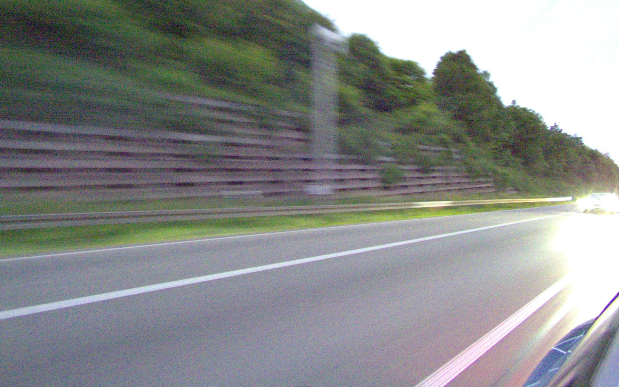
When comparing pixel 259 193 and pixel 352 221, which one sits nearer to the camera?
pixel 352 221

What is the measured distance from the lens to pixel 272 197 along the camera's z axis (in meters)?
16.3

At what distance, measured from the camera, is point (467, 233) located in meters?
10.8

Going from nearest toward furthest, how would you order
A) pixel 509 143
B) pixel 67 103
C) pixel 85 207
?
pixel 85 207, pixel 67 103, pixel 509 143

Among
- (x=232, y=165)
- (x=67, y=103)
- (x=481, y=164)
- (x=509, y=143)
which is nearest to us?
(x=67, y=103)

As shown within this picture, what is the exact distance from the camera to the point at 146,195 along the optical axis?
41.1 feet

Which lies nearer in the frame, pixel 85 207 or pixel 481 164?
pixel 85 207

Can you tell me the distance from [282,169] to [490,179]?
2798cm

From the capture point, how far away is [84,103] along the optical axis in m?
11.7

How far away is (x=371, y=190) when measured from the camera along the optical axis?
70.5 ft

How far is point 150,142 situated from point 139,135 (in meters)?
0.46

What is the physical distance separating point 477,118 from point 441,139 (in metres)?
17.5

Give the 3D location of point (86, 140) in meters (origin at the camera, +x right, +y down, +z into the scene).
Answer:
(-7.87, -1.71, 11.49)

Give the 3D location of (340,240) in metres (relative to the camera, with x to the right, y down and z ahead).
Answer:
(1.01, 1.38, 9.16)

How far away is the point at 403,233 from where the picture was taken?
1065 cm

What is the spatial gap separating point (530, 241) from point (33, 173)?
1577cm

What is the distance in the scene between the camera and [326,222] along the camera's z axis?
1335cm

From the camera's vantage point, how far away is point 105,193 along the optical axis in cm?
1161

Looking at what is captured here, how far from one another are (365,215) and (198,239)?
8491 mm

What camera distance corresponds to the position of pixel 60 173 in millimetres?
10879

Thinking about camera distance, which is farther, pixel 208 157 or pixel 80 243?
pixel 208 157

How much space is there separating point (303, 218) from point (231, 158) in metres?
5.18

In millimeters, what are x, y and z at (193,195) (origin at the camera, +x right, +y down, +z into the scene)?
(-4786, 222, 13749)
